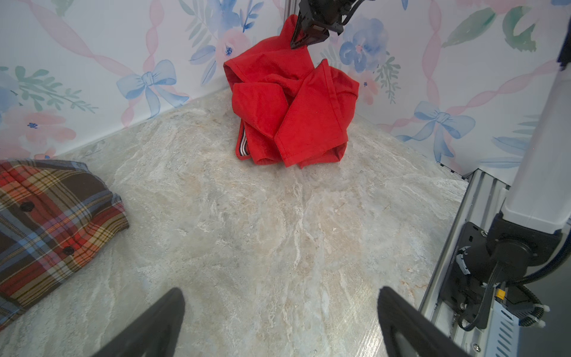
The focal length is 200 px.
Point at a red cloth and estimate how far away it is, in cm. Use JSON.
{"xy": [294, 102], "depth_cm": 44.5}
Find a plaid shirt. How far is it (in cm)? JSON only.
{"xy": [62, 214], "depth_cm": 29.3}
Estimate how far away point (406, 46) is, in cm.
53.5
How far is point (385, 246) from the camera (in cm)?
39.7
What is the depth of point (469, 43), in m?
0.449
